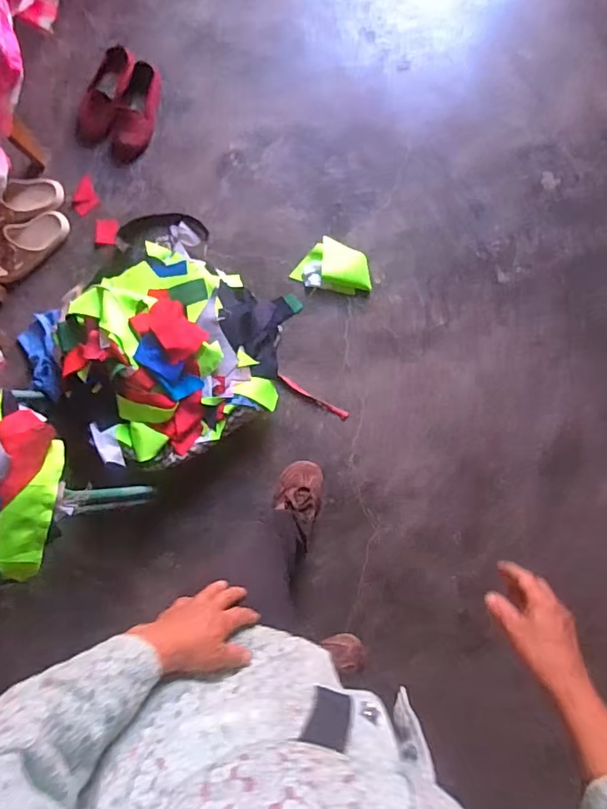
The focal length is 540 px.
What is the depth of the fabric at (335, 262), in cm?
120.4
